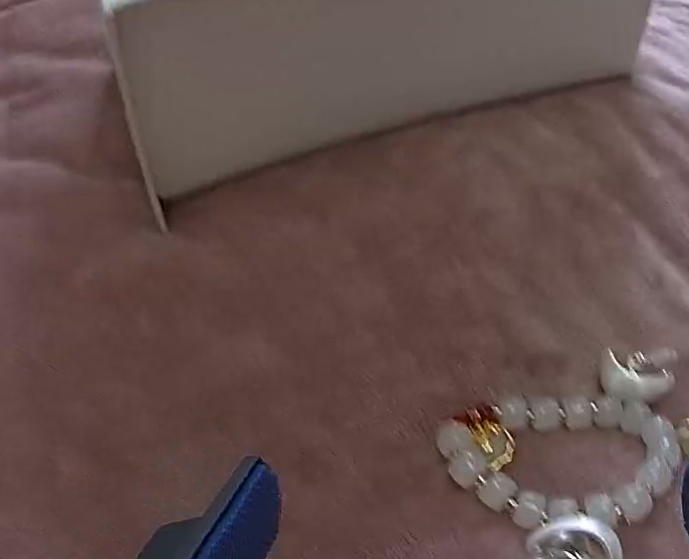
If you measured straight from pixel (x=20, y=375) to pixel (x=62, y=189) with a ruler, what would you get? ~0.112 m
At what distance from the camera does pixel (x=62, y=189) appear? ~0.277 m
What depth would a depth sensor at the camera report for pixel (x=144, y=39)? ~0.198 m
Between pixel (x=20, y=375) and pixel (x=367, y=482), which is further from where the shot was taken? pixel (x=20, y=375)
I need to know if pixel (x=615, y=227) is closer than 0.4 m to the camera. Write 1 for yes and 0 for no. 1
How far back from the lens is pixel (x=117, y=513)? ~0.161 m
